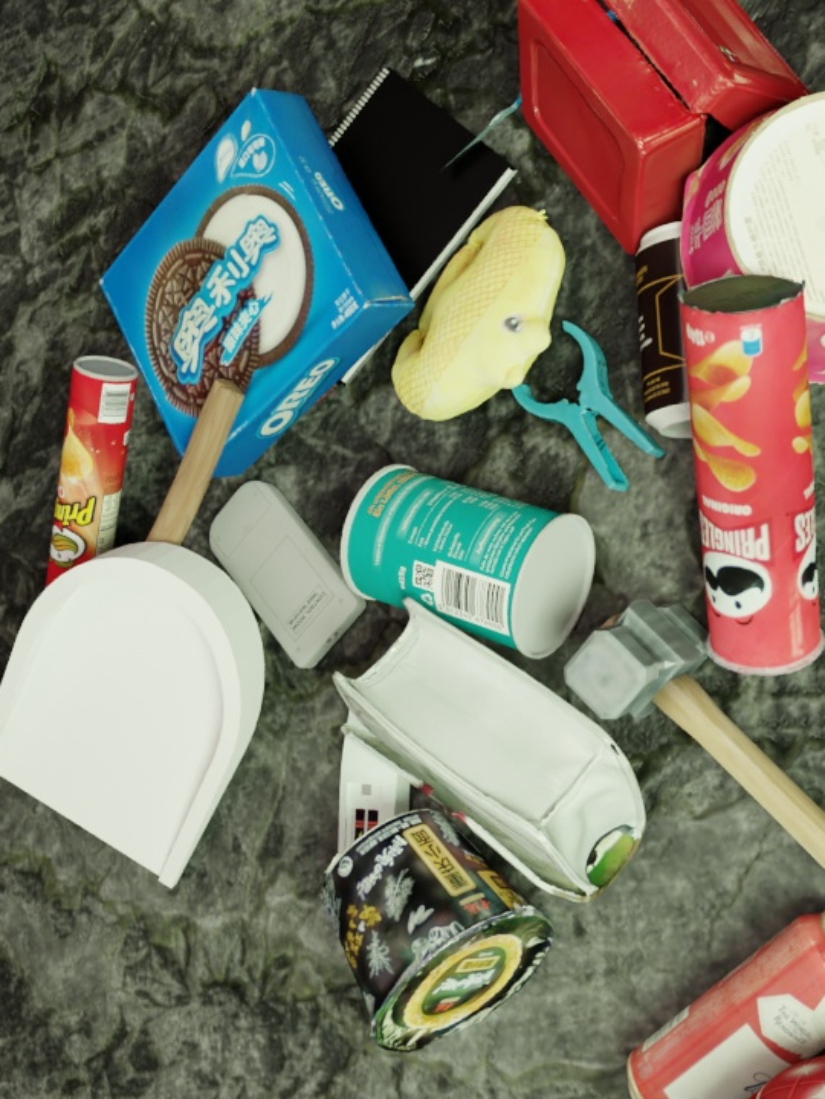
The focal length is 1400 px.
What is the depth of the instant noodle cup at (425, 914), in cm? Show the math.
Edge pixels: (382, 824), (482, 1016)
Real size across the view ≈ 14.6 cm
Apparent size = √((482 − 382)² + (1016 − 824)²) = 216 px
Depth = focal length × real size ÷ apparent size = 1400 × 14.6 ÷ 216 = 94.6 cm
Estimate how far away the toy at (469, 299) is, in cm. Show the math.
Edge pixels: (545, 212), (429, 420)
Real size across the view ≈ 16.8 cm
Apparent size = √((545 − 429)² + (420 − 212)²) = 238 px
Depth = focal length × real size ÷ apparent size = 1400 × 16.8 ÷ 238 = 98.8 cm
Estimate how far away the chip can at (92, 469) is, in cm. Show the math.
Edge pixels: (107, 356), (79, 564)
Real size across the view ≈ 17.1 cm
Apparent size = √((107 − 79)² + (564 − 356)²) = 210 px
Depth = focal length × real size ÷ apparent size = 1400 × 17.1 ÷ 210 = 114.0 cm
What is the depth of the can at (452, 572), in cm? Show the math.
Edge pixels: (345, 516), (587, 598)
Real size across the view ≈ 17.6 cm
Apparent size = √((587 − 345)² + (598 − 516)²) = 256 px
Depth = focal length × real size ÷ apparent size = 1400 × 17.6 ÷ 256 = 96.3 cm
